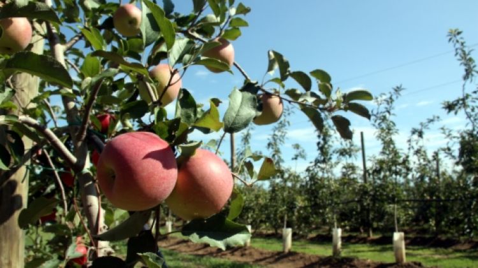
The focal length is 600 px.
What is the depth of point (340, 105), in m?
0.824
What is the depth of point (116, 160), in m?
0.565
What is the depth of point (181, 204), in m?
0.600
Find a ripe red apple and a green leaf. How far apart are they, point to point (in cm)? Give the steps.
Ripe red apple: at (136, 170), depth ≈ 56.4 cm
Green leaf: at (217, 232), depth ≈ 60.6 cm
Gap in the image plane ≈ 9.9 cm
Depth gap = 60.6 − 56.4 = 4.2 cm
Distance = √(gap in the image plane² + depth gap²) = √(9.9² + 4.2²) = 10.8 cm
